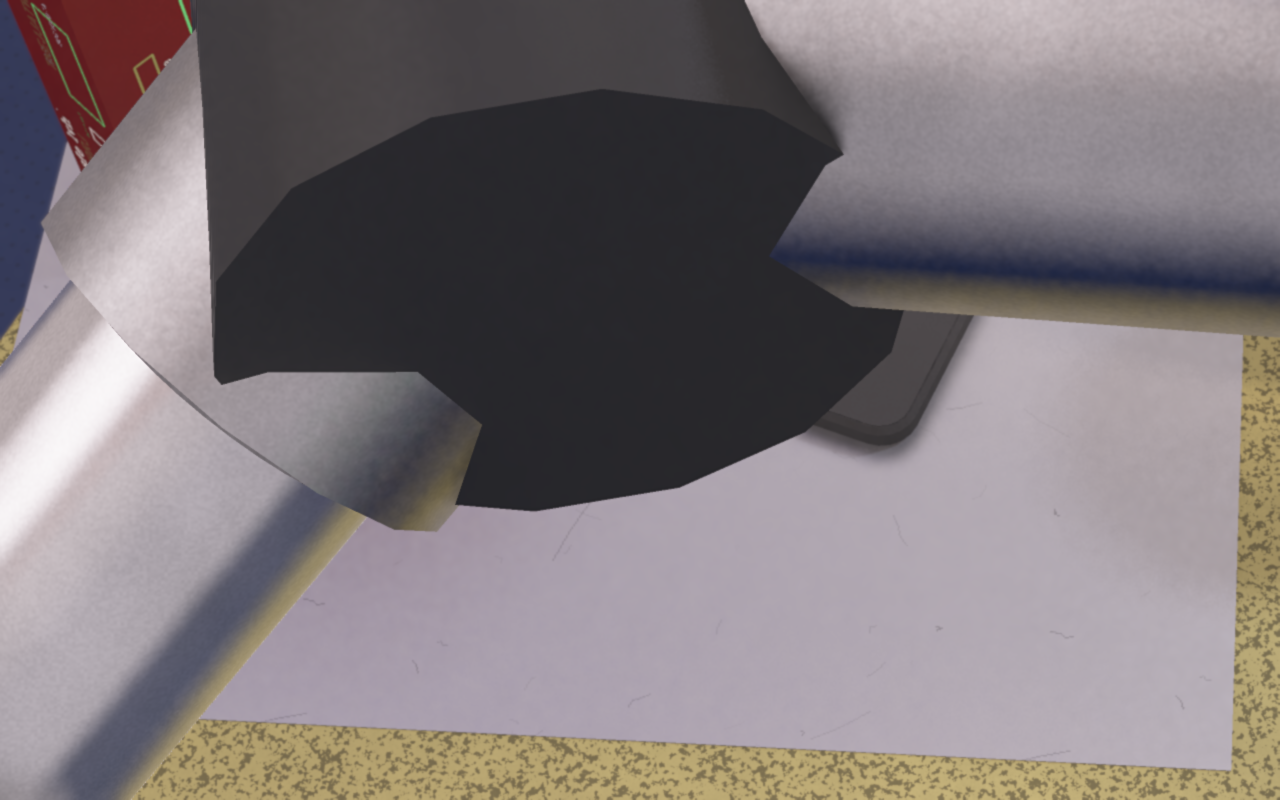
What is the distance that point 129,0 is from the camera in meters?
0.898

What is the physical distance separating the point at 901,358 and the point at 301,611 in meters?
0.174

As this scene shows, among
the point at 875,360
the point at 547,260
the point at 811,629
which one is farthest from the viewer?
the point at 811,629

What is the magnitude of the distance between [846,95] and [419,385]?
8.1 centimetres

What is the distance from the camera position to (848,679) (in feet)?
2.875

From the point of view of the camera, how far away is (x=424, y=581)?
2.978 ft

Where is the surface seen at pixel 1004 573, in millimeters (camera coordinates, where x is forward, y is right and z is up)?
(888, 95, -45)

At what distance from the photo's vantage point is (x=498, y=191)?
1.541 feet

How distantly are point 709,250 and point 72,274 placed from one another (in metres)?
0.097

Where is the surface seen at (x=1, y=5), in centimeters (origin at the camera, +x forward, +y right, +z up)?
(223.6, -41.9, 25.9)

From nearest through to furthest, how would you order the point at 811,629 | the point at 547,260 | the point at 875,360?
the point at 547,260 < the point at 875,360 < the point at 811,629

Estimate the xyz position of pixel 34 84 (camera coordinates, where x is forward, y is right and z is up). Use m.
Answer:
(2.196, -0.390, 0.203)

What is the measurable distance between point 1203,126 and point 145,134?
16.1cm

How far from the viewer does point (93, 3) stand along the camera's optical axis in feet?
2.918

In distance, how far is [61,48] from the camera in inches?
35.94

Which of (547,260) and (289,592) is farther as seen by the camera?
(289,592)

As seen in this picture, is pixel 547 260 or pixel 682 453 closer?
pixel 547 260

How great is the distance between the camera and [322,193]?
1.527 feet

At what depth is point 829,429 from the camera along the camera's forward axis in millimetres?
916

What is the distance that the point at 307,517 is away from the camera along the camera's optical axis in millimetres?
523

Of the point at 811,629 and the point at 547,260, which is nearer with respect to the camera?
the point at 547,260

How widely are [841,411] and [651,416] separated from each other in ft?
1.293
